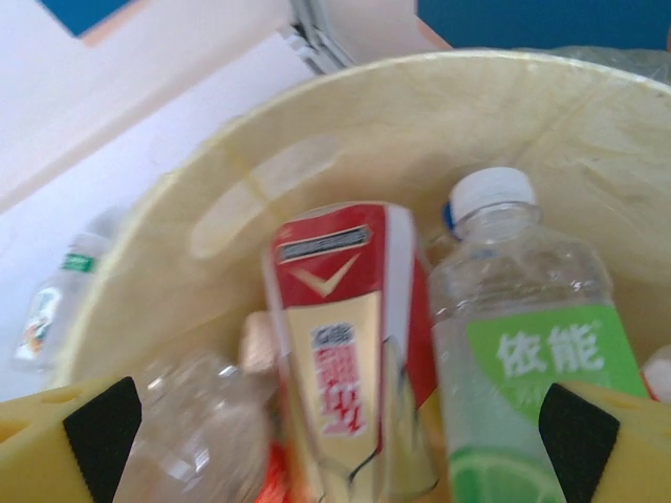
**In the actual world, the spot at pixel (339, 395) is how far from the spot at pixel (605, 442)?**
It's about 8.7 cm.

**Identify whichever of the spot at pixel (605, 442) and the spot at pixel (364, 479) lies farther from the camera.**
The spot at pixel (364, 479) is farther.

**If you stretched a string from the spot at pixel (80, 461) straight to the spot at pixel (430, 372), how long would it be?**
It comes to 10.9 cm.

